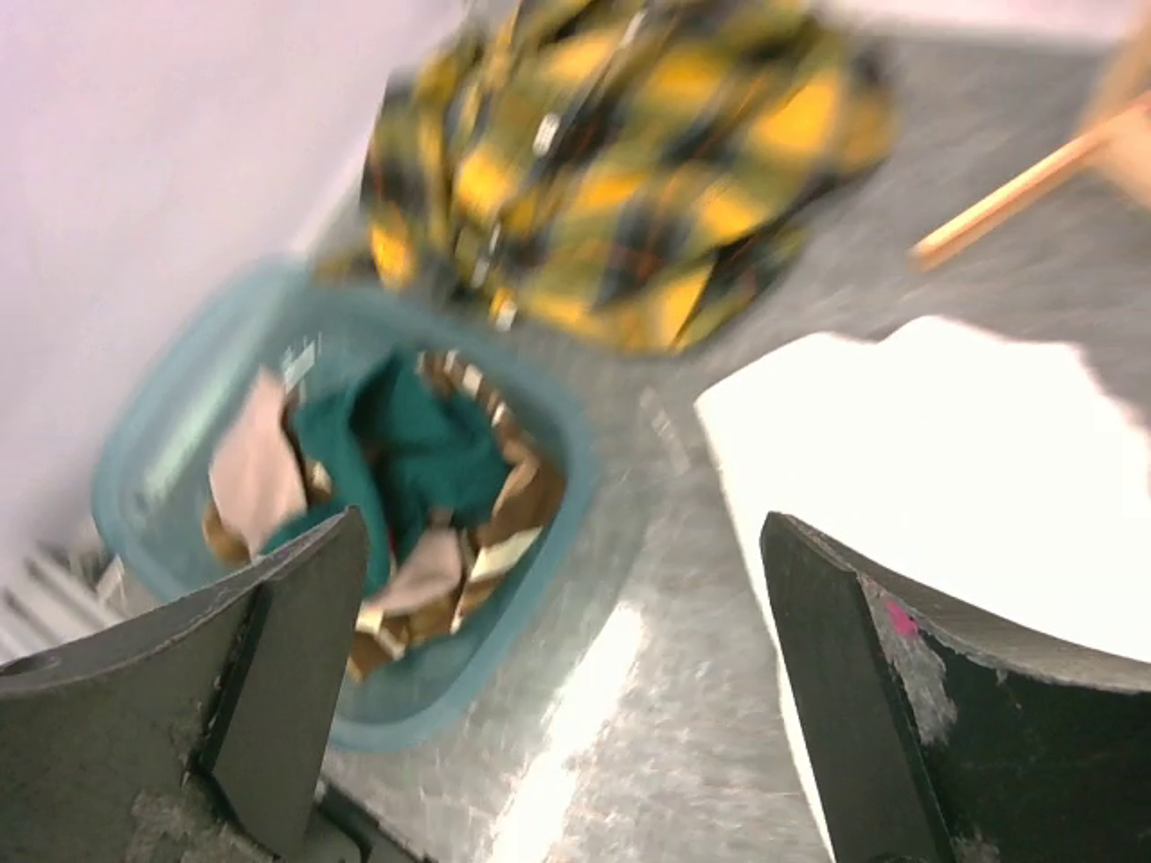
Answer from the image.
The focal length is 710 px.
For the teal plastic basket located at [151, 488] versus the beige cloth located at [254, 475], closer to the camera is the beige cloth.
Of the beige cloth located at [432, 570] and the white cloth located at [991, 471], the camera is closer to the white cloth.
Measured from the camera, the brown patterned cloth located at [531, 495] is 43 cm away.
